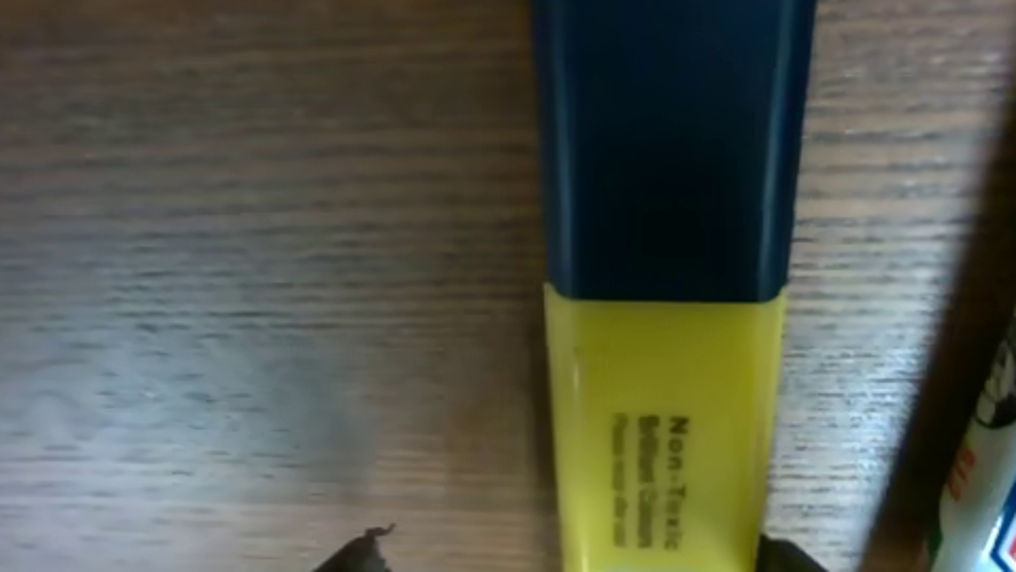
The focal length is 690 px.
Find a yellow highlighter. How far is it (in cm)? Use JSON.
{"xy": [672, 20], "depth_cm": 5.8}
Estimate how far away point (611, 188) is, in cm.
6.5
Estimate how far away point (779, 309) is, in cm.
7.0
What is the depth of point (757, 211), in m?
0.064
